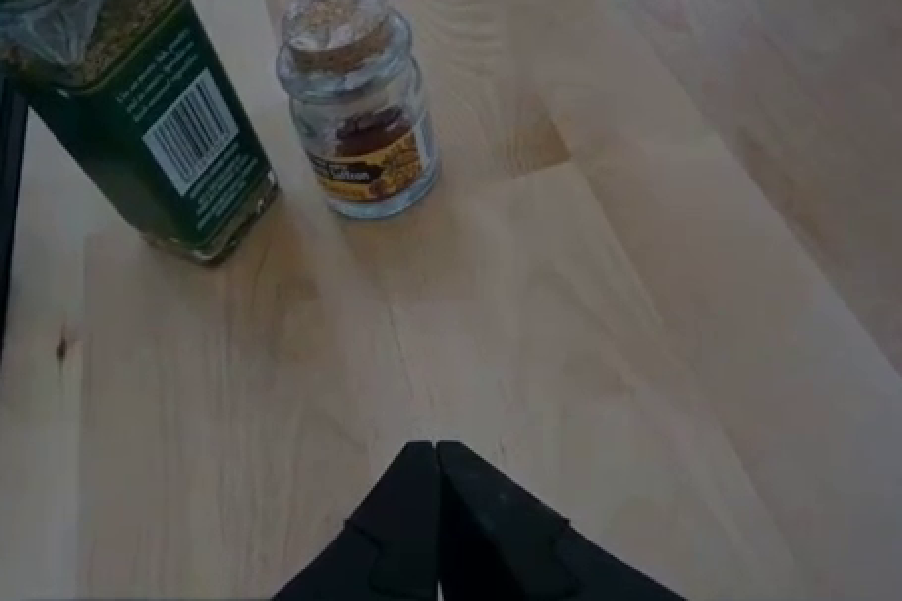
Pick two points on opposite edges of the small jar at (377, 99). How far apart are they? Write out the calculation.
Real size ≈ 3.9 cm
Endpoints: (294, 118), (423, 89)
Apparent size = √((423 - 294)² + (118 - 89)²) = 132 px
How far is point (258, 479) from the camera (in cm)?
17.7
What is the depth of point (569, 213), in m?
0.196
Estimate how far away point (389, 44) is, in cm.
17.6
